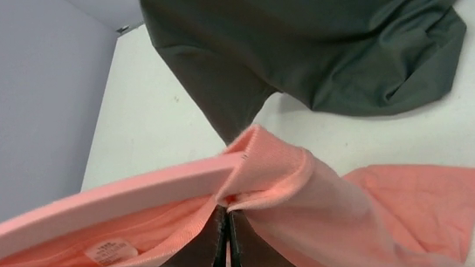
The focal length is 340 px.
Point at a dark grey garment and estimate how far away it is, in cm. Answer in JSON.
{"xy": [352, 31], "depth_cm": 39.8}
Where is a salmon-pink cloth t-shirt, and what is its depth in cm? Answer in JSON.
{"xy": [393, 219], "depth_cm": 34.8}
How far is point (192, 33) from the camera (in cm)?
33.8
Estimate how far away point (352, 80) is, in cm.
42.0
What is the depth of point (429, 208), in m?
0.33
